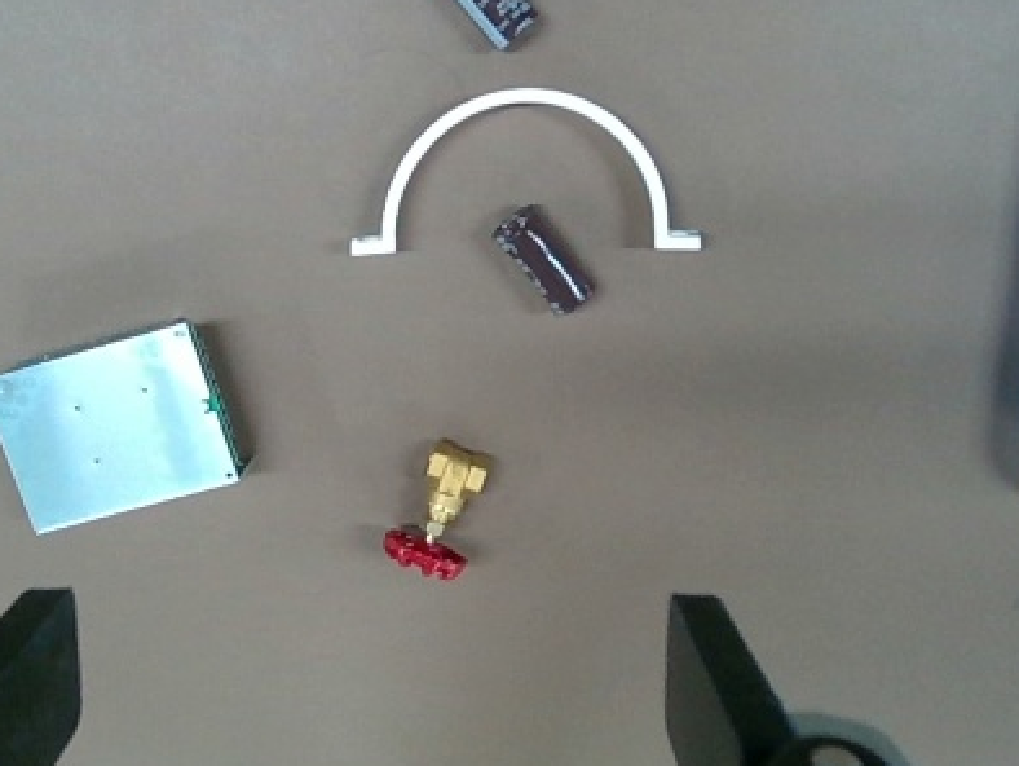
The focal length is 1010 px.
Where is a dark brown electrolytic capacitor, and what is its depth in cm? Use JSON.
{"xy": [526, 234], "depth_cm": 56.5}
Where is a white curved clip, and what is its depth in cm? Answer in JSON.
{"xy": [526, 97], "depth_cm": 55.6}
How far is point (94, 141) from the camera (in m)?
0.591
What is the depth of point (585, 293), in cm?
57.3
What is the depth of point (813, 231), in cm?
58.4
